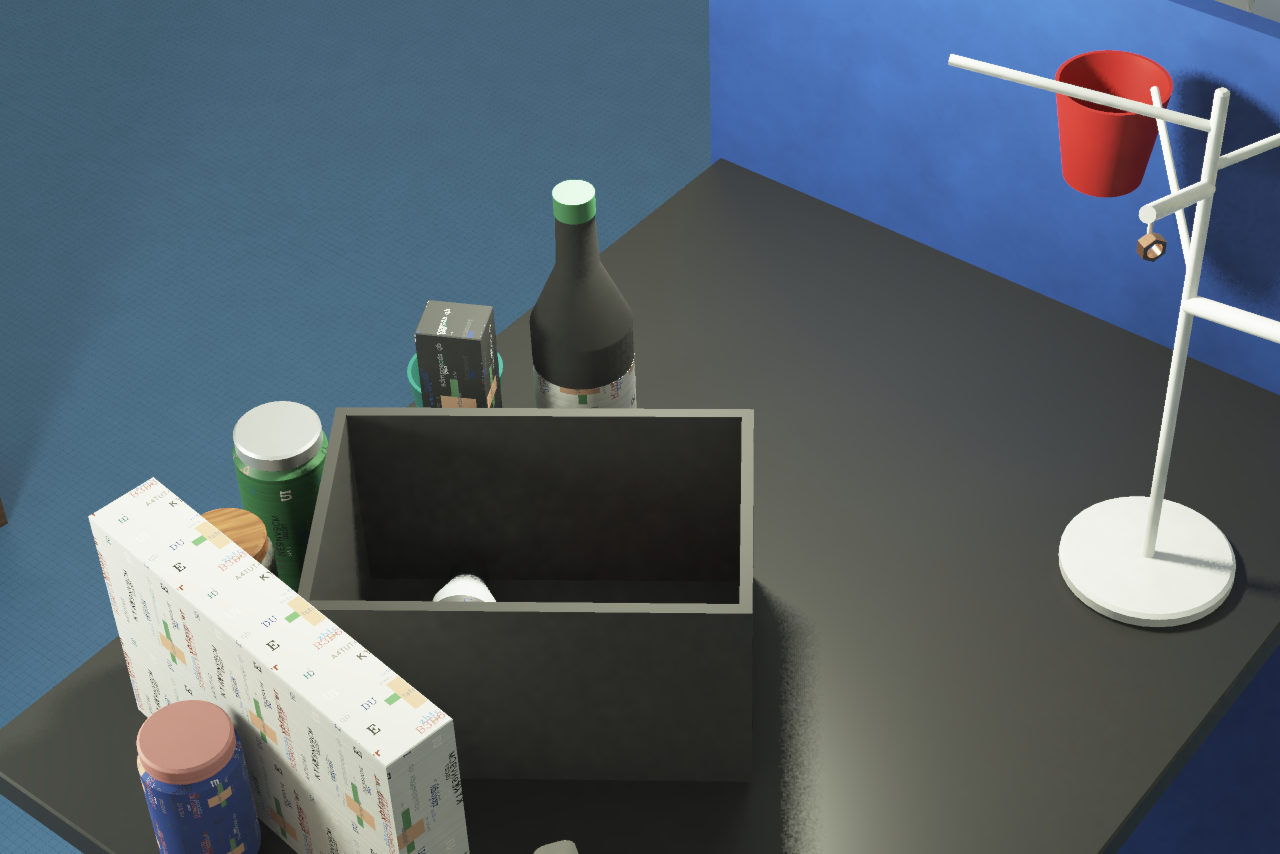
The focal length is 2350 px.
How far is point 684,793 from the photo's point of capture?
1.63 meters

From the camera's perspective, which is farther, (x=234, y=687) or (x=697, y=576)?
(x=697, y=576)

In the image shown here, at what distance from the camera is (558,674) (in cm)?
157.3

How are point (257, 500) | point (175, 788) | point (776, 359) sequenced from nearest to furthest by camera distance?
point (175, 788) < point (257, 500) < point (776, 359)

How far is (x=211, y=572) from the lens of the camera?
1.53 metres

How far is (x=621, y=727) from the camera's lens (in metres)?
1.61

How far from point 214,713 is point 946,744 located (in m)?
0.51

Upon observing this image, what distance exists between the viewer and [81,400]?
10.552 feet

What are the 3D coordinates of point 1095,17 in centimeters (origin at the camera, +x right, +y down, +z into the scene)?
(35.5, -31.9, 183.1)

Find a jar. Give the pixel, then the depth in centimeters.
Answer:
(281, 476), 170.8 centimeters

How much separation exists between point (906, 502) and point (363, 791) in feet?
1.87

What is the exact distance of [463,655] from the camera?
1.56 m

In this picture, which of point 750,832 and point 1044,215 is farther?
point 1044,215

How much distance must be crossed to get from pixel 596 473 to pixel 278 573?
260mm

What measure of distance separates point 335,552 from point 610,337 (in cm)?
25.3

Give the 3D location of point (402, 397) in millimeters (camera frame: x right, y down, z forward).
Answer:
(-323, -40, 3201)

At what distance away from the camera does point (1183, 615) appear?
1.73 metres

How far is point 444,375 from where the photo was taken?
1.72 metres
